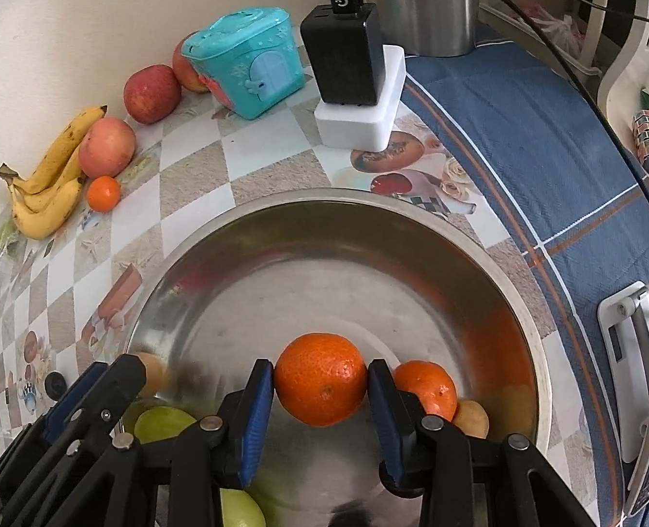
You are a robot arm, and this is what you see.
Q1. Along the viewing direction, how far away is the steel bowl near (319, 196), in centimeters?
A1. 15

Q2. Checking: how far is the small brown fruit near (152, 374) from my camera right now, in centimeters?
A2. 13

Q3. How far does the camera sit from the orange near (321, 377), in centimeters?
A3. 10

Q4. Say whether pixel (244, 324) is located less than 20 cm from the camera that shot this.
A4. Yes

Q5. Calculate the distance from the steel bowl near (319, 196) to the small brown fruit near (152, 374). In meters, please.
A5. 0.13

